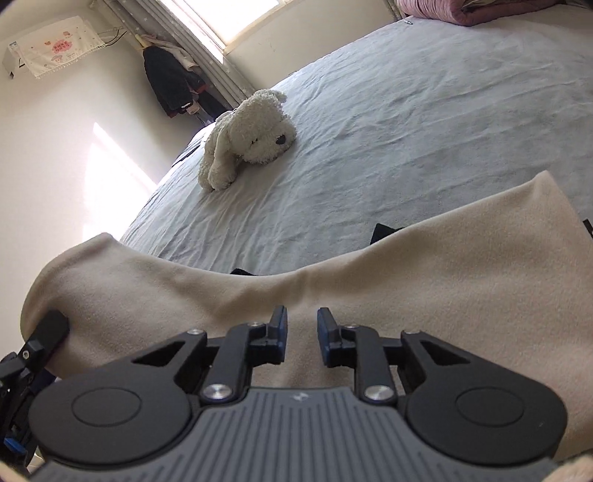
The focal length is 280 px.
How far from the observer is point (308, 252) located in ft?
0.82

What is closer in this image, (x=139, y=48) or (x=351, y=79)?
(x=351, y=79)

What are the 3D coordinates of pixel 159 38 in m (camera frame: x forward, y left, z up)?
(1.749, 1.278, 1.907)

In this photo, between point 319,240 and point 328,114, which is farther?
point 328,114

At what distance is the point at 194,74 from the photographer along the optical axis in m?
1.92

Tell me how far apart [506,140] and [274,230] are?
10.27 inches

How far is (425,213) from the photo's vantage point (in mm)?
196

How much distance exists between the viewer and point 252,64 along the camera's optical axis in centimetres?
203.7

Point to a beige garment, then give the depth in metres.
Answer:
(426, 281), 0.138 metres

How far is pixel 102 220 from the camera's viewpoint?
1.50 metres

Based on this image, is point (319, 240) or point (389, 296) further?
point (319, 240)

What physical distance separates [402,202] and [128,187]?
2.05 m

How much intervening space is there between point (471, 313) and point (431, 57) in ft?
1.70

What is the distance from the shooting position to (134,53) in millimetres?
1805

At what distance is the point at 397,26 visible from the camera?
0.78 metres

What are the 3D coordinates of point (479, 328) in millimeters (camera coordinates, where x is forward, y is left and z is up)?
(104, -85, -39)

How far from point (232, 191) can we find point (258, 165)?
0.226 feet

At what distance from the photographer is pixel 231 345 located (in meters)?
0.08

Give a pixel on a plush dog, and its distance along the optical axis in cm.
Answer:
(246, 139), 44.8 cm

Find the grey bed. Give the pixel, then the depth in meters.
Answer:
(426, 122), 0.270 meters
